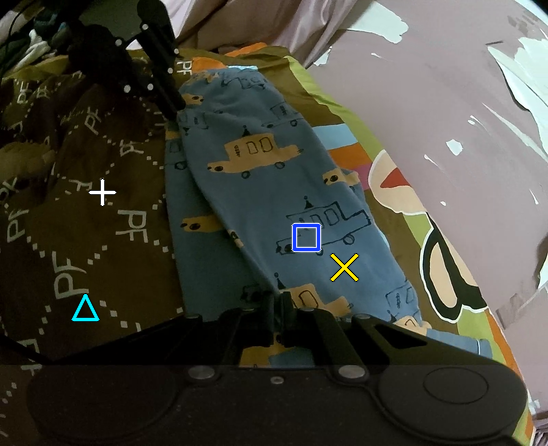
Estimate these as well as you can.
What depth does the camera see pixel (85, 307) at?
121 mm
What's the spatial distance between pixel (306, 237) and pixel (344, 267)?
39 mm
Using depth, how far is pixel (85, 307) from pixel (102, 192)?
111 mm
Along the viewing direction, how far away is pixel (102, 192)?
186 mm
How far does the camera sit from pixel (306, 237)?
204 mm
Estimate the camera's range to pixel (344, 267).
200 mm
